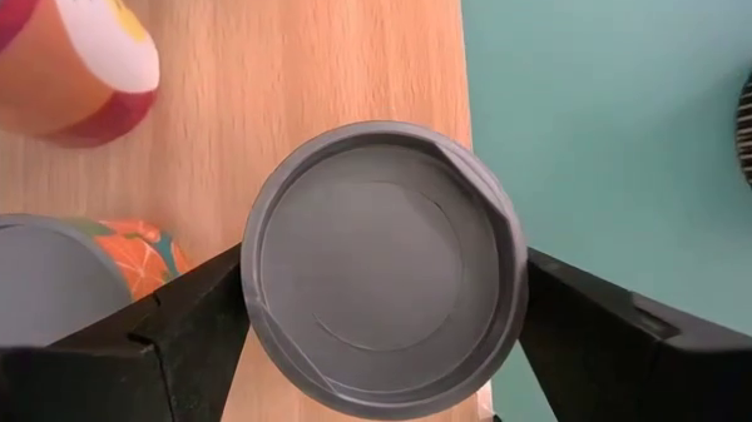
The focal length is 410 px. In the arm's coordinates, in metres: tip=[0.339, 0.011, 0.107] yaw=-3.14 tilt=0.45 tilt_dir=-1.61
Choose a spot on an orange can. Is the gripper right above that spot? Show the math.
Orange can: at (26, 278)
Spot straight below the gripper: (391, 264)
Gap right in the image ≈ -0.101 m
Gap up in the image ≈ -0.005 m
Image right, in the arm's axes = (cos(yaw), sin(yaw)) = (cos(-3.14), sin(-3.14)) = (-1.000, -0.002)
Image up, in the arm's axes = (-sin(yaw), cos(yaw)) = (0.002, -1.000)
Move = gap right * image right + gap up * image up = -0.101 * (-1.000, -0.002) + (-0.005) * (0.002, -1.000) = (0.101, 0.005) m
Goal = tip + move = (0.339, 0.011) + (0.101, 0.005) = (0.440, 0.016) m
Length of the move = sqrt(0.101^2 + 0.005^2) = 0.101 m
Lined up (within 0.02 m)? 0.101 >= 0.02, so no
